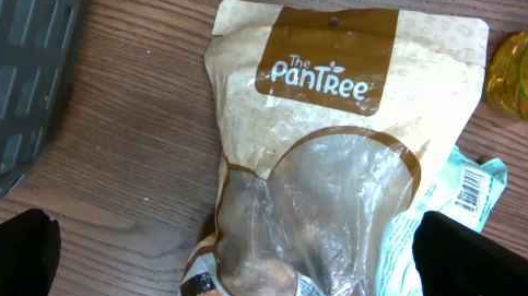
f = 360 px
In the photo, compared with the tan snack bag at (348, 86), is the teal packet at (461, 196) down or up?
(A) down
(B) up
A
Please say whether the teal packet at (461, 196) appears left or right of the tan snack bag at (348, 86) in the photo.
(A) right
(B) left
A
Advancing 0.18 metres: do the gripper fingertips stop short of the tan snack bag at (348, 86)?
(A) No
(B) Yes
A
